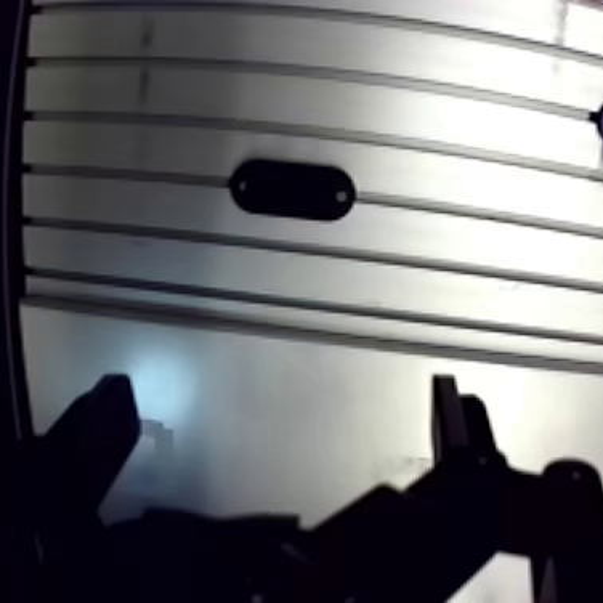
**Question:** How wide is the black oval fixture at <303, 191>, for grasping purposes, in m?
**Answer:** Looks like 0.045 metres.

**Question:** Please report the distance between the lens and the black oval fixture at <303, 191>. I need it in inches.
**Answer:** Maybe 19.2 inches.

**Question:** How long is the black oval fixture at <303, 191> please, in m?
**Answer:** It's about 0.106 metres long.

